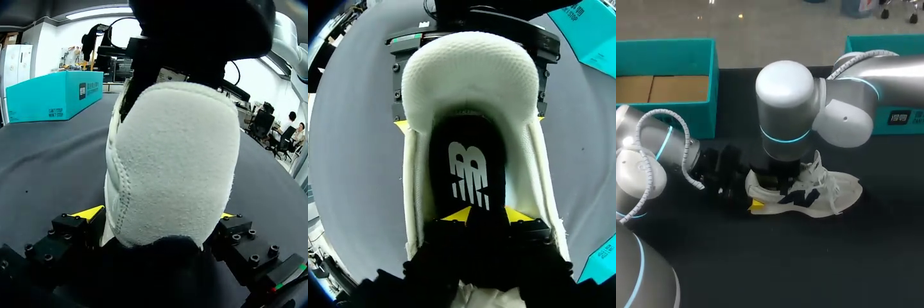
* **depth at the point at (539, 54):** 66 millimetres.
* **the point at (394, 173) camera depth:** 147 millimetres.
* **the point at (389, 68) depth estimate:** 150 millimetres.
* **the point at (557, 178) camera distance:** 135 millimetres.
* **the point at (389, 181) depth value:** 147 millimetres.
